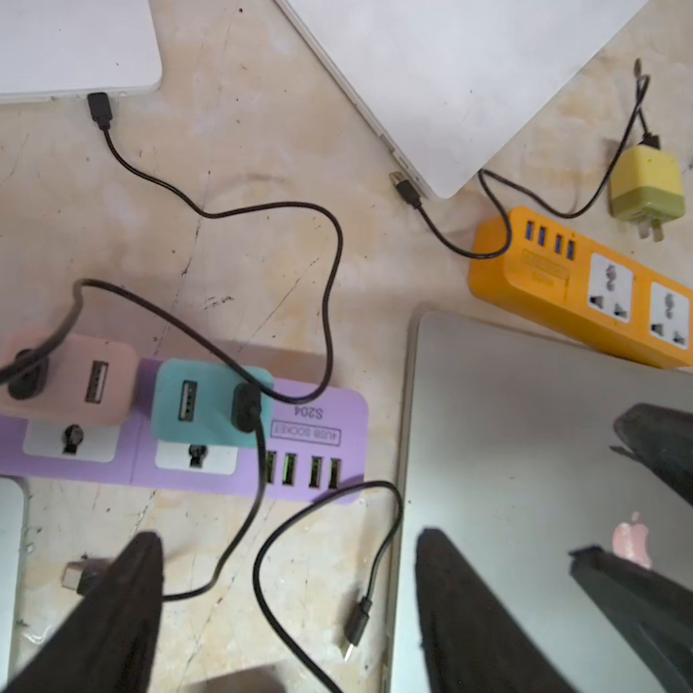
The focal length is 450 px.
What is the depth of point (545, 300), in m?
0.260
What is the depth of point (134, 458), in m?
0.182
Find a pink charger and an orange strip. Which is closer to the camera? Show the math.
Pink charger: pixel (67, 382), depth ≈ 14.0 cm
Orange strip: pixel (534, 277), depth ≈ 26.0 cm
Compare the depths: 14.0 < 26.0
Closer: pink charger
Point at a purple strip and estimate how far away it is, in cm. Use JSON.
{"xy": [137, 456], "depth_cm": 18.3}
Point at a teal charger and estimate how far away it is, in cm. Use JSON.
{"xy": [204, 407], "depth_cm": 15.0}
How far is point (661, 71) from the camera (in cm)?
37.6
